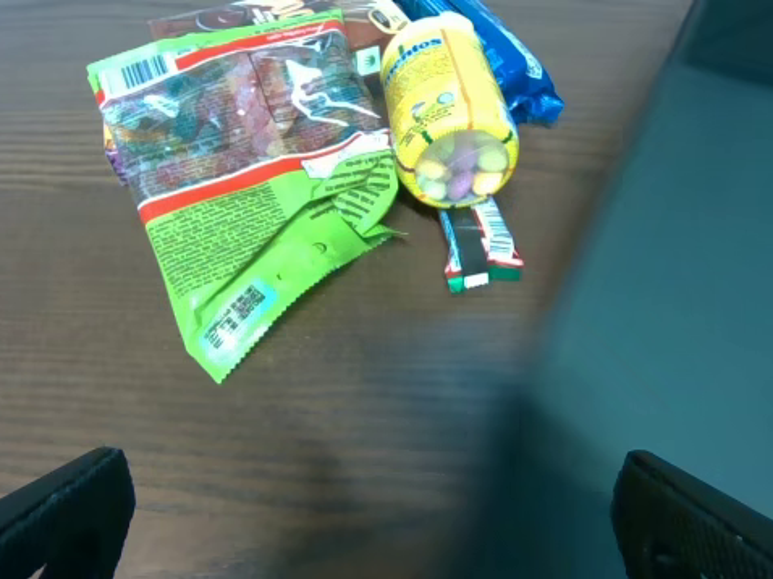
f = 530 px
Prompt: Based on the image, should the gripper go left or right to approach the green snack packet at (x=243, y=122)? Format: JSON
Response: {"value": "left"}

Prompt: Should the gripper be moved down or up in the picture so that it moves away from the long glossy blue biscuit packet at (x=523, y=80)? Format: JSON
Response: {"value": "down"}

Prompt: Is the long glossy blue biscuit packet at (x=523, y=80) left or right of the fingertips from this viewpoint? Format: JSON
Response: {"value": "right"}

